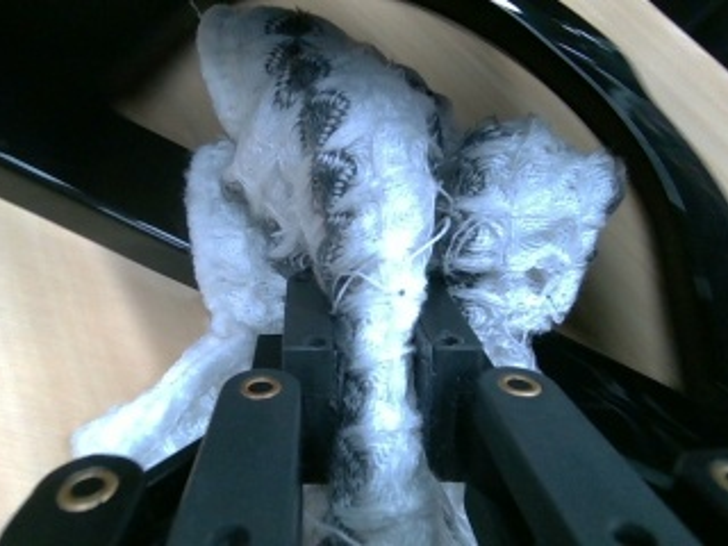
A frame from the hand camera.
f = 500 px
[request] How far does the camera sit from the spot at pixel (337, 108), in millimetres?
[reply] 83 millimetres, roughly.
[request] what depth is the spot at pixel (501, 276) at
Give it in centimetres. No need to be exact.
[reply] It's about 10 centimetres away.
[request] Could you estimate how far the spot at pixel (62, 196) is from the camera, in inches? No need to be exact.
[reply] Somewhere near 4 inches.
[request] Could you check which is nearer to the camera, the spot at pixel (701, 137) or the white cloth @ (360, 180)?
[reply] The white cloth @ (360, 180) is closer.
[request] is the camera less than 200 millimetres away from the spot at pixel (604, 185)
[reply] yes
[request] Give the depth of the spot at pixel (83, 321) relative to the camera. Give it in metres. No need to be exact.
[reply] That's 0.10 metres.
